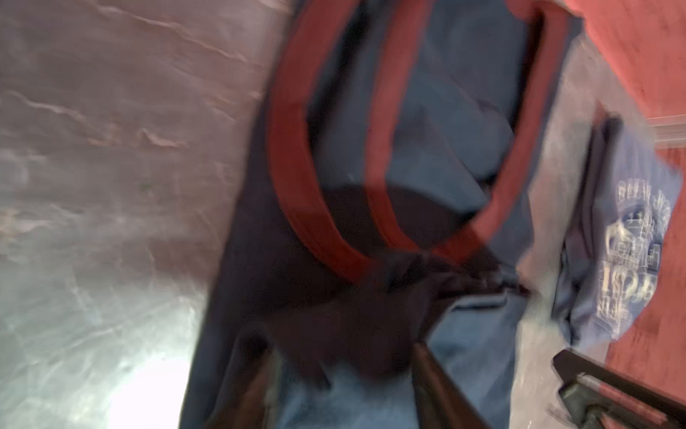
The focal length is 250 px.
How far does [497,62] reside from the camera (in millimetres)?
192

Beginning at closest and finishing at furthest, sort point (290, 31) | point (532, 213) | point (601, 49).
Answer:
1. point (290, 31)
2. point (532, 213)
3. point (601, 49)

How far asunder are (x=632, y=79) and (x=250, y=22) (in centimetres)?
53.3

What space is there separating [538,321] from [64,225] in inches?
16.45

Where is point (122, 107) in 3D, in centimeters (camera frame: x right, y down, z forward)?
(-8.3, -3.8, 9.5)

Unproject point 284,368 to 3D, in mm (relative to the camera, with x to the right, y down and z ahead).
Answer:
(-21, 51, 89)

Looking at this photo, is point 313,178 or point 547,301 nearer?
point 313,178

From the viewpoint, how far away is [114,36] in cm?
9.2

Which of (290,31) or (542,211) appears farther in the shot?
(542,211)

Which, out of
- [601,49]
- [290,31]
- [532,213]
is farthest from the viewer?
[601,49]

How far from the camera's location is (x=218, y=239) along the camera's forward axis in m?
0.117

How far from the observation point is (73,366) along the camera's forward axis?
9.8 centimetres

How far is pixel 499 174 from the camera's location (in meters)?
0.197

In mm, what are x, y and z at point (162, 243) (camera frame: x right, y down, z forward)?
(-76, 11, 107)

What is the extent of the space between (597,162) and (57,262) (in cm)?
46.6

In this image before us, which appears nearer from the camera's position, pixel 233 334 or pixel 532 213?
pixel 233 334

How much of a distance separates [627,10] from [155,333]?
1.592 feet

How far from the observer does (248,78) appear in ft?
0.376

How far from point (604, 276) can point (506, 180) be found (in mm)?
233

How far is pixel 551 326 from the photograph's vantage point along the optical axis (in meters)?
0.327

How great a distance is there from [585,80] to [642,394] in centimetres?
29.8

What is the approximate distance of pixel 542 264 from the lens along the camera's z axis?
291 mm

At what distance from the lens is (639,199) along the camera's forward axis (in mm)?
324
